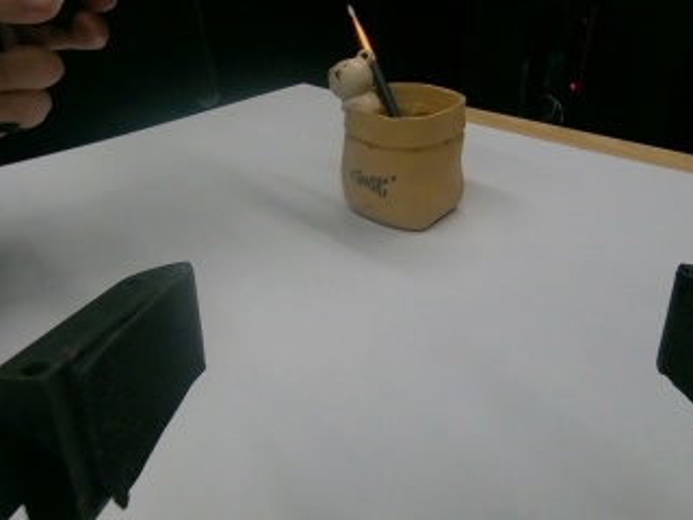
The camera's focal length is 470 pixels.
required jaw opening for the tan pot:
7.6 cm
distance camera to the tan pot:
28.0 cm
